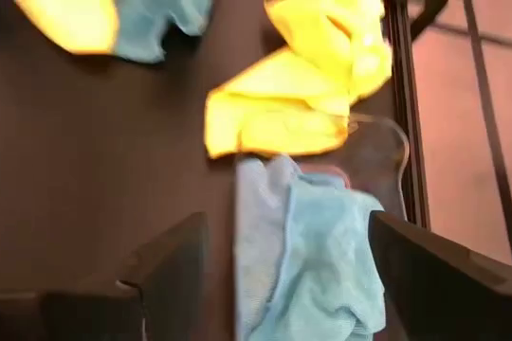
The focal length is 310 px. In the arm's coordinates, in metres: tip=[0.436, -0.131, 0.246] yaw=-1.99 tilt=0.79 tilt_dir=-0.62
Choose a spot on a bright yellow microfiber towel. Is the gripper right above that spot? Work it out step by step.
Bright yellow microfiber towel: pixel (279, 109)
Going straight down, the gripper lands at: (226, 277)
Offset right in the picture ≈ 0.057 m
Offset up in the picture ≈ 0.205 m
Picture right, in the arm's axes = (cos(yaw), sin(yaw)) = (cos(-1.99), sin(-1.99)) = (-0.407, -0.913)
Picture up, in the arm's axes = (-sin(yaw), cos(yaw)) = (0.913, -0.407)
Move = offset right × picture right + offset up × picture up = 0.057 × (-0.407, -0.913) + 0.205 × (0.913, -0.407) = (0.164, -0.135) m
New position = tip + move = (0.436, -0.131) + (0.164, -0.135) = (0.600, -0.266) m
Length of the move = √(0.164² + (-0.135)²) = 0.212 m
Lined up (within 0.02 m)? 0.212 ≥ 0.02, so no
